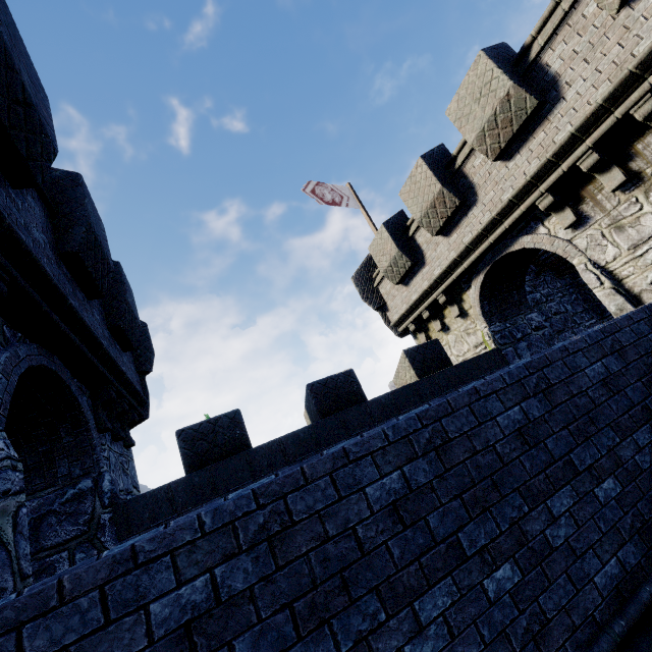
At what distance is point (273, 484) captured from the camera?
2.94m

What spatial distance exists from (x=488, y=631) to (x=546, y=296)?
1363 cm

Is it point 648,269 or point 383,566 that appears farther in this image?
point 648,269

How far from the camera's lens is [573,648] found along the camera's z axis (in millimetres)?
2961

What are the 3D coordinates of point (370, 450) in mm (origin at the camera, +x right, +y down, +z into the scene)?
(450, 1267, 3309)

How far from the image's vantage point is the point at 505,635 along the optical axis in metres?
2.87

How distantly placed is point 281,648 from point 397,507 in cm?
140

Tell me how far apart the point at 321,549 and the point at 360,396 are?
17.9 feet

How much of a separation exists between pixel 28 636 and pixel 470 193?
1018 cm

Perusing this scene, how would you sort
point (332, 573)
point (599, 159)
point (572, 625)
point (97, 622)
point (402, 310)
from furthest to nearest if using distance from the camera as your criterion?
point (402, 310) → point (599, 159) → point (572, 625) → point (332, 573) → point (97, 622)

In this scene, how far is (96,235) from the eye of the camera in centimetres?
566

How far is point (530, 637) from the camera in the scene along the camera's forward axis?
291cm

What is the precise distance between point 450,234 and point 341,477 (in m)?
8.23

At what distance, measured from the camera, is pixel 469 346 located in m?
10.4

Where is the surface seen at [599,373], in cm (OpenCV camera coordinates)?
(394, 68, 470)

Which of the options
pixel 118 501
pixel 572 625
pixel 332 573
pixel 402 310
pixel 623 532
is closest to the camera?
pixel 332 573

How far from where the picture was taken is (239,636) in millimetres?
2416

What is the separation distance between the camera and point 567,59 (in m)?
6.04

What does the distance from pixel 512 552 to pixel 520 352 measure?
7.36 meters

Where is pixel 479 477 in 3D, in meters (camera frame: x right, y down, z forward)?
(1.64, 1.62, 3.49)

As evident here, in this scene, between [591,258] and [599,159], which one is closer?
[599,159]

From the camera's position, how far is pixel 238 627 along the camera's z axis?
8.00 ft

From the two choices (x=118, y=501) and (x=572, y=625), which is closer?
(x=572, y=625)
